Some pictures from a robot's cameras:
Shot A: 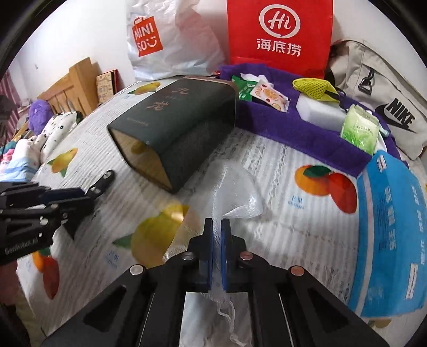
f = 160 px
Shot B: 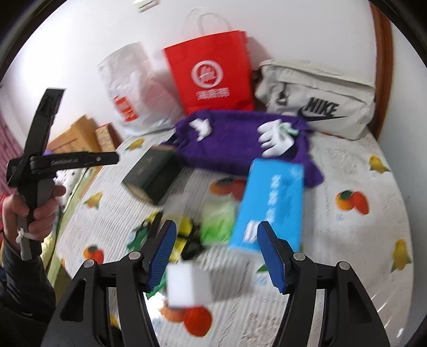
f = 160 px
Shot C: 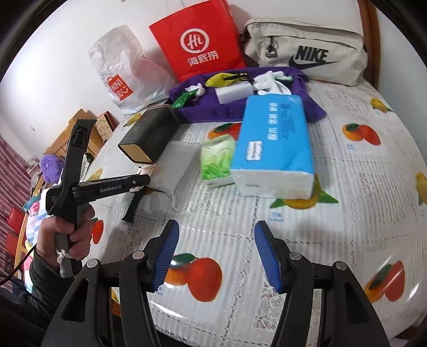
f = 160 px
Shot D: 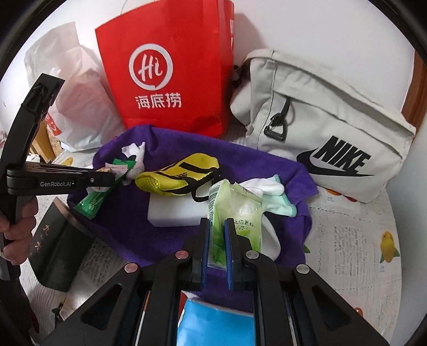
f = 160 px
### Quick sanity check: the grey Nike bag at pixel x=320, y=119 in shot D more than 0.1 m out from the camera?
yep

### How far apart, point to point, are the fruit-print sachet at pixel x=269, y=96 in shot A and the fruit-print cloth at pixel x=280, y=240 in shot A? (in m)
It's about 0.202 m.

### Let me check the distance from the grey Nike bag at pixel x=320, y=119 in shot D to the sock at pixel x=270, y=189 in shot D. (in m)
Best guess: 0.116 m.

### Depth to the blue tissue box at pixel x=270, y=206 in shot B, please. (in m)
Looks like 0.207 m.

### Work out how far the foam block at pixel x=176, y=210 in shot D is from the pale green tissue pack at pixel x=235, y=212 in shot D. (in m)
~0.078 m

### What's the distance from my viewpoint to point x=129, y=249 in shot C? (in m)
0.213 m, roughly.

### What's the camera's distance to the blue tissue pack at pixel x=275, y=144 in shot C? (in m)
I'd estimate 0.164 m.

